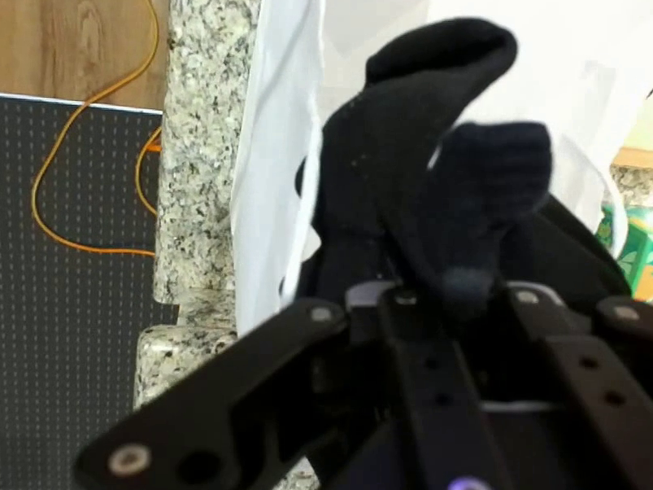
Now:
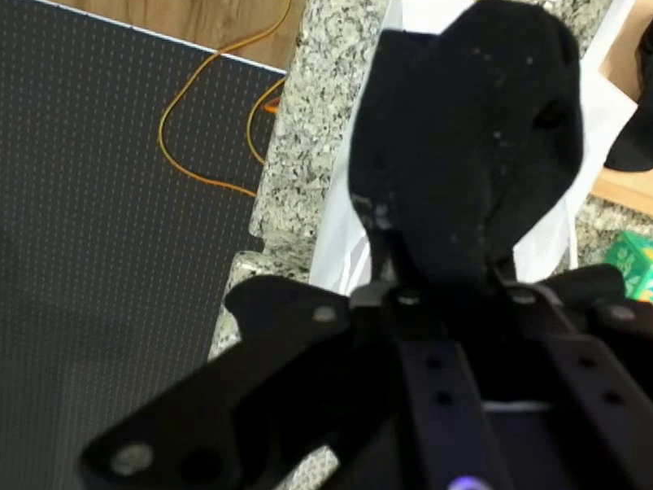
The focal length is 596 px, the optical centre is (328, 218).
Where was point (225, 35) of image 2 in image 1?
[90, 83]
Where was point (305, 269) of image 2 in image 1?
[234, 333]
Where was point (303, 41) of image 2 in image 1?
[178, 42]
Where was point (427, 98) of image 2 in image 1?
moved
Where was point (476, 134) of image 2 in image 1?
moved
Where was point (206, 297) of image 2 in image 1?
[126, 382]
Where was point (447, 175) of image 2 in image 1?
moved
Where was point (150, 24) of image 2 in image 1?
out of view
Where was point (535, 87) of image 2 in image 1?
moved
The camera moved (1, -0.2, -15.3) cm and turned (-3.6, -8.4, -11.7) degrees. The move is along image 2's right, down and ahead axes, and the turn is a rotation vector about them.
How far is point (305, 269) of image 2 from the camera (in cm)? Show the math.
Same point in image 1: (234, 333)
Lens distortion: small
With the camera's turn undone = (234, 333) rotated by (3.6, 8.4, 11.7) degrees = (305, 281)
Parallax in y = 281 - 269 = 12 px
Pixels from centre = 281 - 218 = 63 px
Depth = (focal length * move down - pixels from centre * move ahead) / parallax = (596 * (-0.2) - 63 * (-15.3)) / 12 = (-119.2 - (-963.9)) / 12 = 844.7 / 12 = 70.4 cm
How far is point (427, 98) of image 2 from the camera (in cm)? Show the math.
Same point in image 1: it moved, so can't triangulate
Depth: about 13.6 cm
